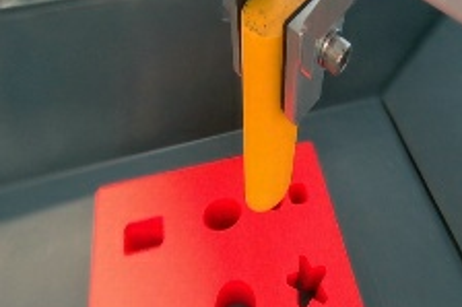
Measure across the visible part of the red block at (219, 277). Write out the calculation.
Real size ≈ 23.1 cm
Edge pixels: (91, 277), (353, 277)
Size in pixels = 353 - 91 = 262 px
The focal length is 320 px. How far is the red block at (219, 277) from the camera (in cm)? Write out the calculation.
Distance from the camera = focal length · real size / size in pixels = 320 · 23.1 / 262 = 28.2 cm
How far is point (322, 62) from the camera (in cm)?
12.0
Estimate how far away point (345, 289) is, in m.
0.283
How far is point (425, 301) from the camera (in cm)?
33.0
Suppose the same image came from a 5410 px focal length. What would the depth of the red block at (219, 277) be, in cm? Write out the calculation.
Distance from the camera = focal length · real size / size in pixels = 5410 · 23.1 / 262 = 477.0 cm
